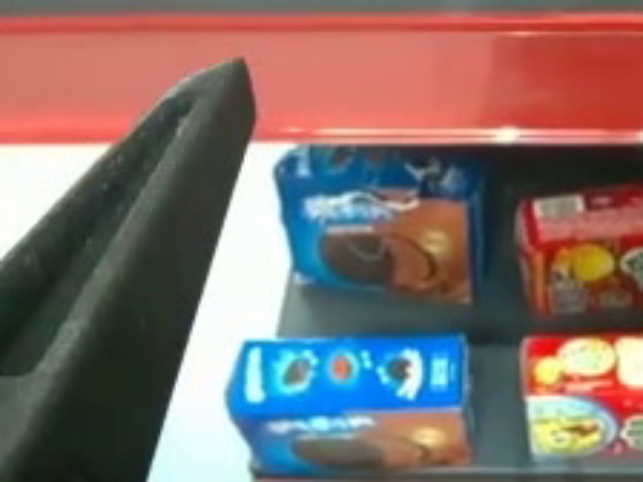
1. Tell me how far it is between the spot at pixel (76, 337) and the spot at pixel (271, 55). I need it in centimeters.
20.4 centimetres
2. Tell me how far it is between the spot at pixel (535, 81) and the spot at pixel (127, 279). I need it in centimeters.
19.7 centimetres
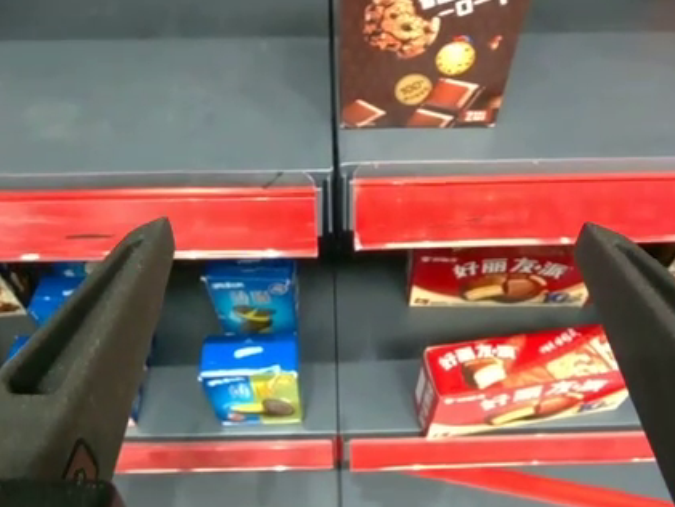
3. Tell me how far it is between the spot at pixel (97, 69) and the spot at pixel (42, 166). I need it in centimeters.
9.6 centimetres
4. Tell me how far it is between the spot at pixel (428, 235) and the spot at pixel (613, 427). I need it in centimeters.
49.1 centimetres
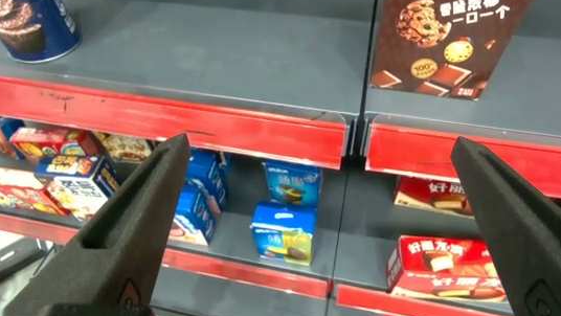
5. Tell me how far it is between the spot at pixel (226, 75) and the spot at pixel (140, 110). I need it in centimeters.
8.3 centimetres
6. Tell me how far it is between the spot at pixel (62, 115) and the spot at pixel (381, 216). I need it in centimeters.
57.4 centimetres
